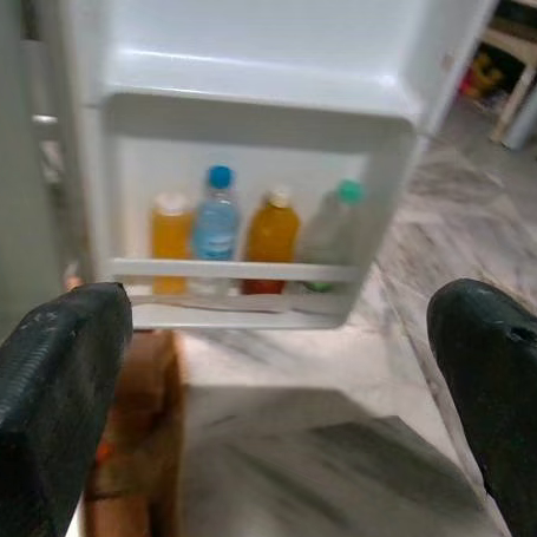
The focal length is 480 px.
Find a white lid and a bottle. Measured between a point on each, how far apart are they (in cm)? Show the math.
White lid: pixel (169, 203), depth ≈ 56.8 cm
Bottle: pixel (274, 227), depth ≈ 59.8 cm
Gap across the image ≈ 12.8 cm
Depth gap = 59.8 - 56.8 = 3.0 cm
Straight-line distance = sqrt(gap across the image^2 + depth gap^2) = sqrt(12.8^2 + 3.0^2) = 13.1 cm
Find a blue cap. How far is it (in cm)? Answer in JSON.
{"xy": [218, 176], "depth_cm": 53.1}
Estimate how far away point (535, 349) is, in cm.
7.2
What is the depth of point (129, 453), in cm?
85.7
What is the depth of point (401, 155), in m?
0.533
